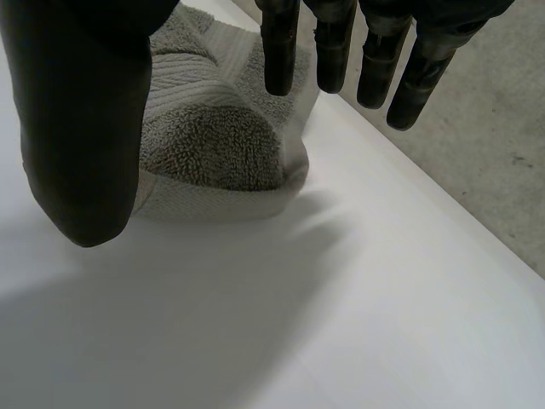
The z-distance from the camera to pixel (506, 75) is 19.9 in.
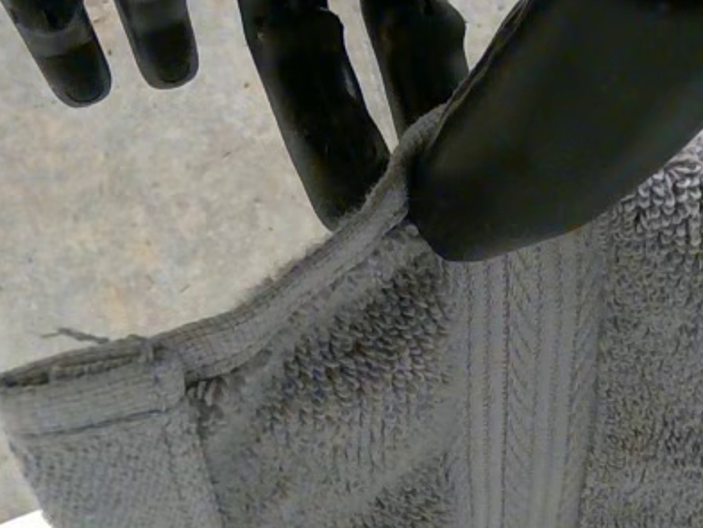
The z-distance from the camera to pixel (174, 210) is 26.2 in.
